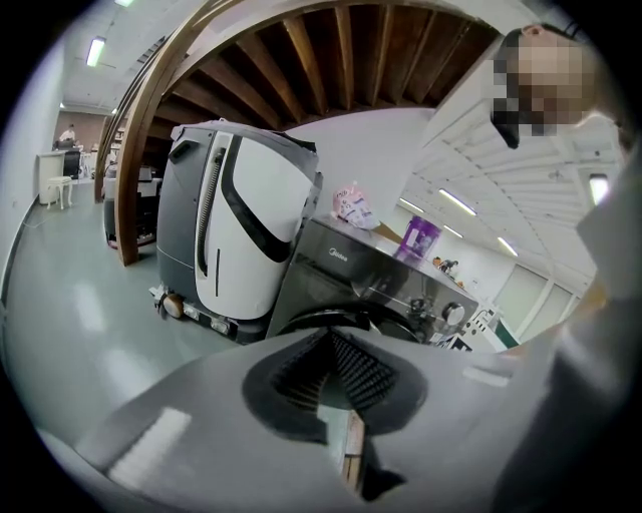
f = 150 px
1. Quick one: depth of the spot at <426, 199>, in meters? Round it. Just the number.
4.4
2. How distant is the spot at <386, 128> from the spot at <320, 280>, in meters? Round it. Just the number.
1.9
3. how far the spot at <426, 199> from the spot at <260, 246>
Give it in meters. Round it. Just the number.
5.7
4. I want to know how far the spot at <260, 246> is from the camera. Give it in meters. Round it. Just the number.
0.6
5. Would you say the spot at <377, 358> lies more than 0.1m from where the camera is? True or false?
false
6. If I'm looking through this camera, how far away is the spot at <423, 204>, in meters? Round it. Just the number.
4.8
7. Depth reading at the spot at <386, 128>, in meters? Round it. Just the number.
1.3
